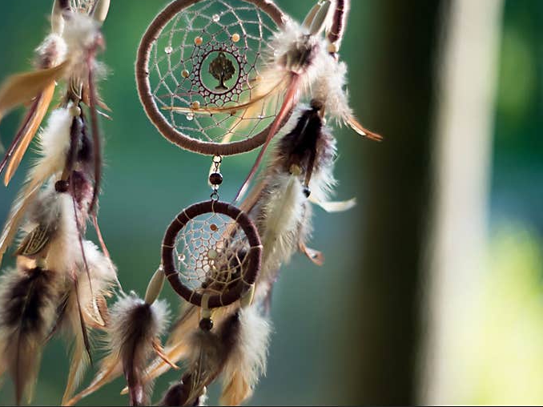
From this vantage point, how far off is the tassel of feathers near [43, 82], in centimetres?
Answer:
56 centimetres
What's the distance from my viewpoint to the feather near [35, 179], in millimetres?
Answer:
609 millimetres
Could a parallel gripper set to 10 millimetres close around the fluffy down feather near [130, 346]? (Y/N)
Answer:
N
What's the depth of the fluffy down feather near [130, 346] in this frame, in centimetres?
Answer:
60 centimetres
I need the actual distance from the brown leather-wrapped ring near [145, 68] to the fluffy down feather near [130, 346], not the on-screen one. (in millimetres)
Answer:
156 millimetres
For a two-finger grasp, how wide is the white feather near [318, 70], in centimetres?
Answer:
4 centimetres
